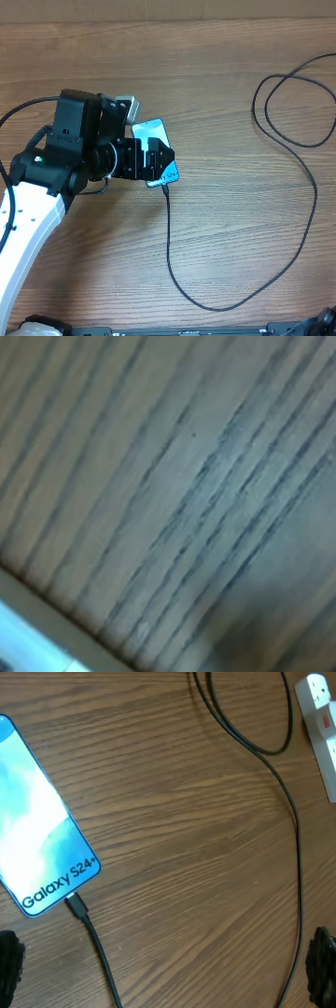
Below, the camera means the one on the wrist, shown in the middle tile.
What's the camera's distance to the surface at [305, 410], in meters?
0.15 m.
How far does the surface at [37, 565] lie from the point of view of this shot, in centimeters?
18 cm.
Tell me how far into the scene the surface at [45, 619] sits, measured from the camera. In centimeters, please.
16 cm.
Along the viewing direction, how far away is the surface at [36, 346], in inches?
7 in.
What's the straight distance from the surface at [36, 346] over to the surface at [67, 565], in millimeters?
65 mm.
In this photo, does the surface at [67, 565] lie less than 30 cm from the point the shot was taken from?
Yes.
